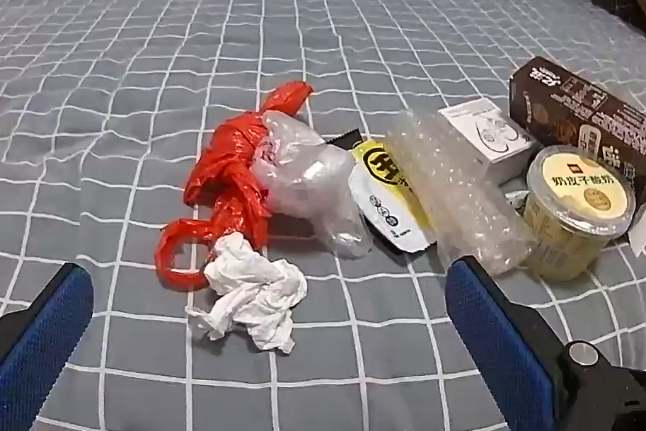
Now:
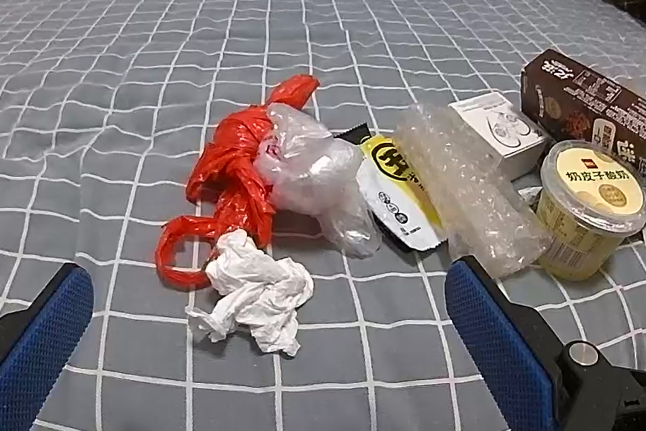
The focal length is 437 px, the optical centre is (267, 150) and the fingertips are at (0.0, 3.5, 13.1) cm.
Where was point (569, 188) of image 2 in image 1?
[555, 193]
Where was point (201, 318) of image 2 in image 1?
[200, 317]
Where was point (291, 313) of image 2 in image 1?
[286, 313]
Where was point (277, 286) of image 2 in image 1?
[272, 287]
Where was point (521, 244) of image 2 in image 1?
[508, 246]
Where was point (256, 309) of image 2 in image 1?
[253, 309]
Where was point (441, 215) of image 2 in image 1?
[431, 218]
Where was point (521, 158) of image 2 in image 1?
[508, 162]
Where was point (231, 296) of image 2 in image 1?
[228, 297]
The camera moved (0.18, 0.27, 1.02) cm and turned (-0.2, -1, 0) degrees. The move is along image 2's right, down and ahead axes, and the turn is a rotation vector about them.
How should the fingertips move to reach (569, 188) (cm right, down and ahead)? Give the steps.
In image 1: (555, 193)
Lens distortion: too large to triangulate
Depth ≈ 22.2 cm
Right of the camera ≈ 18.7 cm
Down from the camera ≈ 2.4 cm
From the fingertips = (right, down, depth) - fingertips = (18.7, 2.4, 22.2) - (0.0, 3.5, 13.1) = (18.7, -1.1, 9.1) cm
Between the fingers? no
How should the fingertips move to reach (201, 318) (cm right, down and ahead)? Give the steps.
In image 1: (200, 317)
Lens distortion: small
Corrected for the turn = (200, 317) rotated by (0.2, 1, 0) degrees = (208, 315)
Shift in x = 208 - 201 = 7 px, too small to triangulate
Depth ≈ 19.6 cm
Right of the camera ≈ -3.2 cm
Down from the camera ≈ 8.1 cm
From the fingertips = (right, down, depth) - fingertips = (-3.2, 8.1, 19.6) - (0.0, 3.5, 13.1) = (-3.2, 4.6, 6.5) cm
Between the fingers? no
